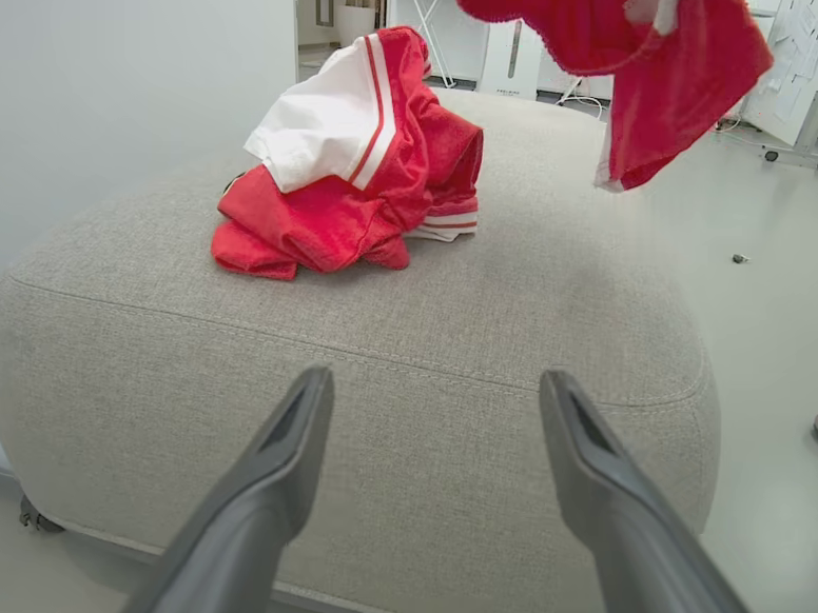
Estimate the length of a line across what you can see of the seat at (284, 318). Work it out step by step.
True span ≈ 49.6 cm
Edges: (27, 252), (721, 432)
Span in the image = √((721 - 27)² + (432 - 252)²) = 717 px
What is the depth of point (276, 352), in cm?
31.9
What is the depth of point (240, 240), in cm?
34.3
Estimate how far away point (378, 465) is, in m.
0.32
